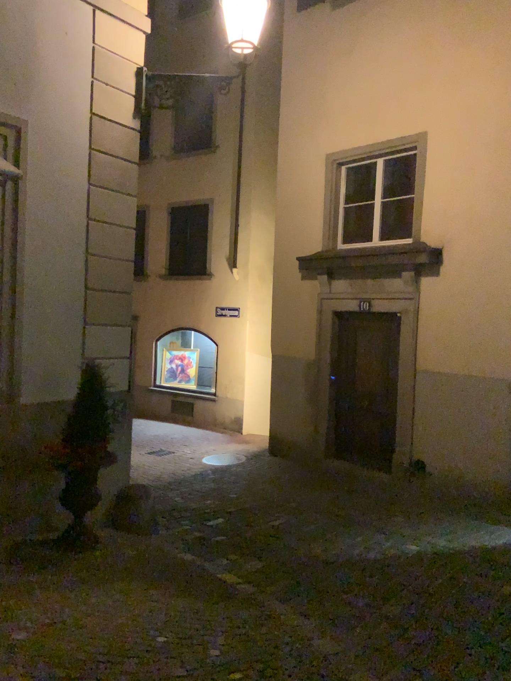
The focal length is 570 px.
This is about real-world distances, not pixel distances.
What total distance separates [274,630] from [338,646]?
392 millimetres

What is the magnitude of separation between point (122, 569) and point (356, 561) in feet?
6.22

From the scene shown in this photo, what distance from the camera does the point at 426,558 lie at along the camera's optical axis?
4742 millimetres

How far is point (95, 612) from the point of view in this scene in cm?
338

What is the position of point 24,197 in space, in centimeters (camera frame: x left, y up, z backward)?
(188, 111, -462)

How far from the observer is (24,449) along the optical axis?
4559 mm

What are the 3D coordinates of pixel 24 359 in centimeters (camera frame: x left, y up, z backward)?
(193, -22, -474)

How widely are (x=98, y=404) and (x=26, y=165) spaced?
2.20 metres

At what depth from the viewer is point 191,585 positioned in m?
4.00

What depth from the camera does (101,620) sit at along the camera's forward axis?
329 cm

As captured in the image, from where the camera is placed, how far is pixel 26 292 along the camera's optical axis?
4.70 metres

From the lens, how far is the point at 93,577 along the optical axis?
390 centimetres

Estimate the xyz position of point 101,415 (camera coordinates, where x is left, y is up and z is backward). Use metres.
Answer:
(1.24, -0.66, -4.59)

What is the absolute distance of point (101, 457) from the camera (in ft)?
15.1

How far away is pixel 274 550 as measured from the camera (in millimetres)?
4863
